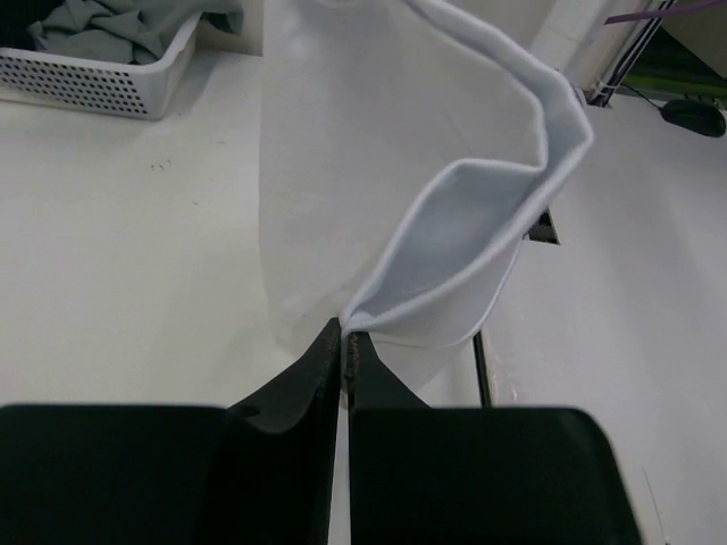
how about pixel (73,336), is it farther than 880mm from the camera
No.

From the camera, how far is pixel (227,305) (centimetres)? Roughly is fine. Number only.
48

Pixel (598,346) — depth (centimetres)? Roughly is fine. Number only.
52

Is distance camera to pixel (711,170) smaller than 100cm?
Yes.

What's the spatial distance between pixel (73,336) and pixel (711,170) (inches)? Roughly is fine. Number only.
38

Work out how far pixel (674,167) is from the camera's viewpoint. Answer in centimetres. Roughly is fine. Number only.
74

